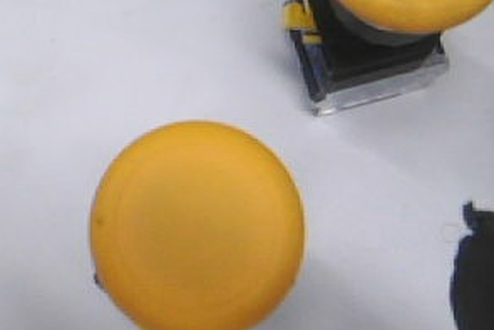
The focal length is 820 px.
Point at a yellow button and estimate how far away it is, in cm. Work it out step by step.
Pixel: (198, 215)
Endpoints: (93, 252), (301, 210)
Size in pixels = √((301 − 93)² + (252 − 210)²) = 212 px
Real size ≈ 3.7 cm
Depth = focal length × real size / size in pixels = 820 × 3.7 / 212 = 14.3 cm
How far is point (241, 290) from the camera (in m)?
0.14
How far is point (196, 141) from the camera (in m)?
0.15
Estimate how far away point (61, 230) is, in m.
0.22
